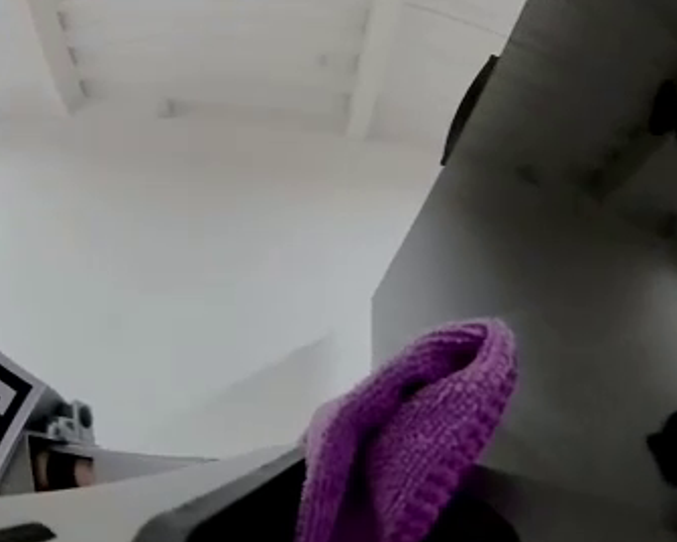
The camera sees the spot at <407, 211> at a depth of 1.37 meters.
The spot at <304, 259> appears at a camera distance of 1.14 meters.
Seen from the camera, of the spot at <231, 41> and the spot at <340, 265> the further one is the spot at <231, 41>.
Looking through the camera, the spot at <233, 176> is about 1.33 meters away.
